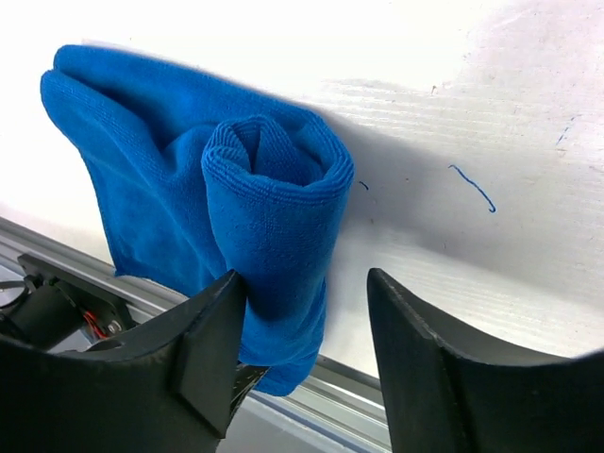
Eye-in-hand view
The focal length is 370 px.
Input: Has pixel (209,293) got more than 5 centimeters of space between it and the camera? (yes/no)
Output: Yes
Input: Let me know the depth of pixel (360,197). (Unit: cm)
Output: Measured from the camera, pixel (360,197) is 16.0 centimeters away.
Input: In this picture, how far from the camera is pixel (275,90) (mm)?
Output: The camera sees pixel (275,90) at a depth of 154 millimeters.
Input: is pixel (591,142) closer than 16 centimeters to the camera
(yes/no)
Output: Yes
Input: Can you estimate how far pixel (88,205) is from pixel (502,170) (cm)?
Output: Measured in 3D, the distance from pixel (502,170) to pixel (88,205) is 30.0 centimeters.
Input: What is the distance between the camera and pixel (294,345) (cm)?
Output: The z-distance from the camera to pixel (294,345) is 16.3 centimeters.
